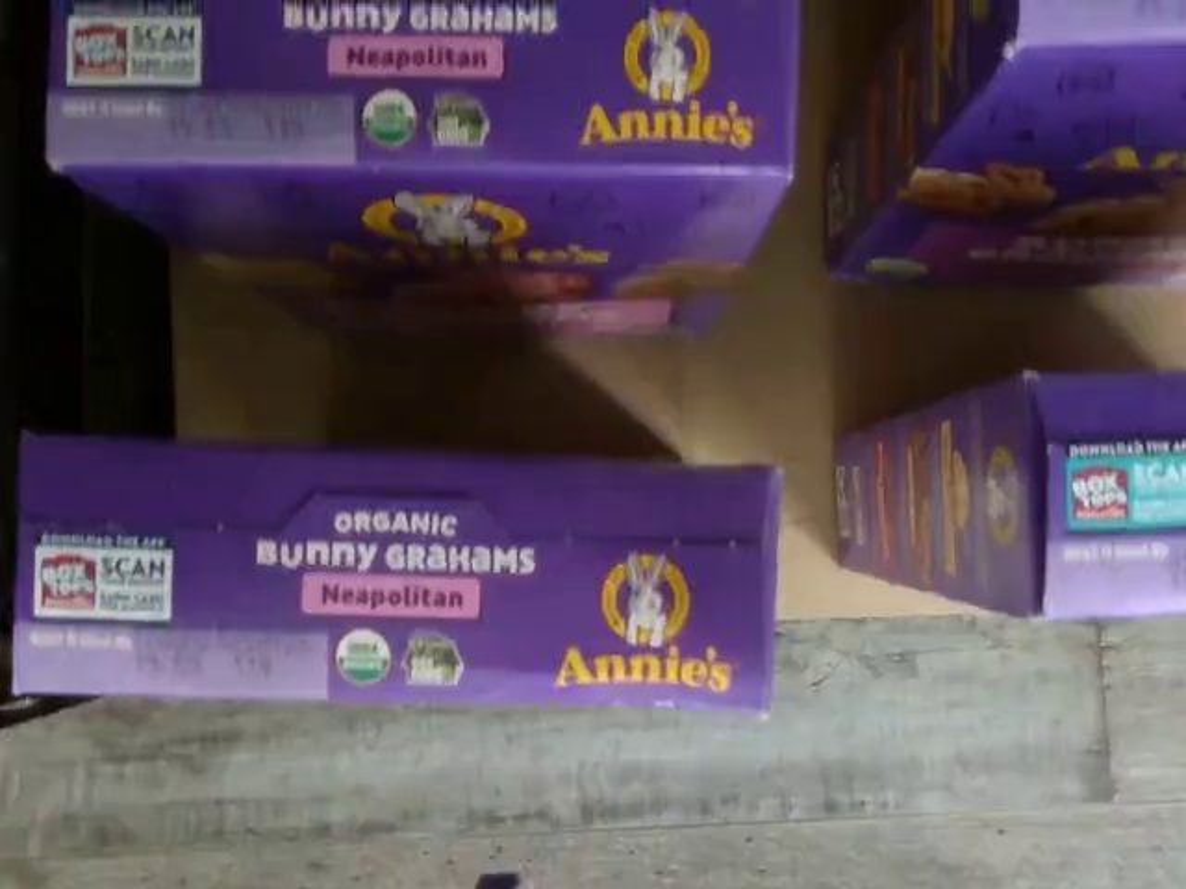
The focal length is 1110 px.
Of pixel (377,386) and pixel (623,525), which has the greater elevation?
pixel (623,525)
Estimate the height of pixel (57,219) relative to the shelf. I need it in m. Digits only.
0.056
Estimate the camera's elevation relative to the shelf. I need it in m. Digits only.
0.403
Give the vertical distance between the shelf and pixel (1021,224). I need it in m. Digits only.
0.085
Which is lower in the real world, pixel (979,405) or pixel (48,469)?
pixel (979,405)
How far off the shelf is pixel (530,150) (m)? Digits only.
0.201
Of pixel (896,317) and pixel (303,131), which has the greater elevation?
pixel (303,131)
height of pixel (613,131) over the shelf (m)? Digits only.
0.201
